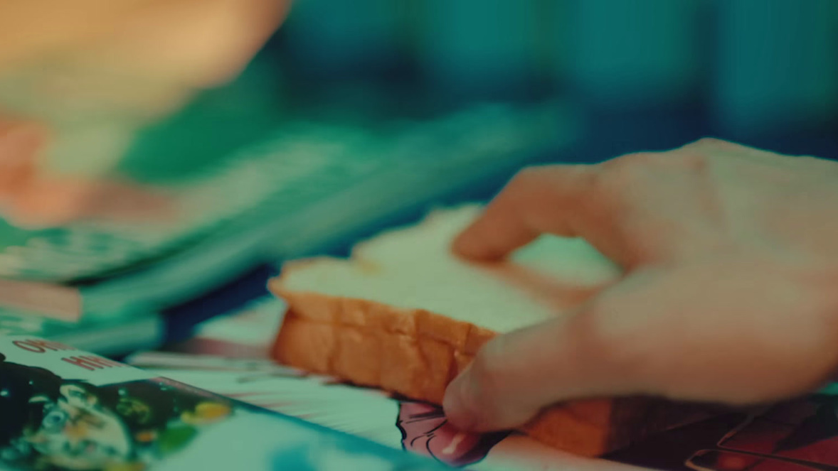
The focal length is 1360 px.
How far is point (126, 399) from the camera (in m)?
0.287
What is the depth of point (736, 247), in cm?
26.5
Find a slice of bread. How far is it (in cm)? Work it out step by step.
Pixel: (450, 321)
Opposite edges: (272, 280), (696, 410)
Size in pixels = sqrt((696 - 272)^2 + (410 - 280)^2) = 443 px
Actual size: about 11.0 cm
Distance from the camera = focal length * actual size / size in pixels = 1360 * 11.0 / 443 = 33.8 cm
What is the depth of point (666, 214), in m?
0.279
